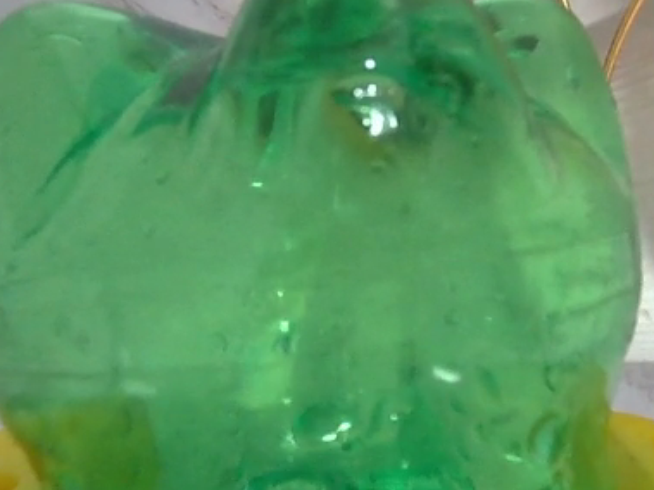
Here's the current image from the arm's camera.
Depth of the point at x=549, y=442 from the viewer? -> around 5.9 cm
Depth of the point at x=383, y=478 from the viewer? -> around 6.3 cm
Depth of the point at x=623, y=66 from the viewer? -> around 40.5 cm
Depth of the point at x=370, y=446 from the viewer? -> around 6.3 cm
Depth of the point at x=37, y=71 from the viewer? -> around 9.1 cm
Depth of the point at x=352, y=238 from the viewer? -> around 6.3 cm
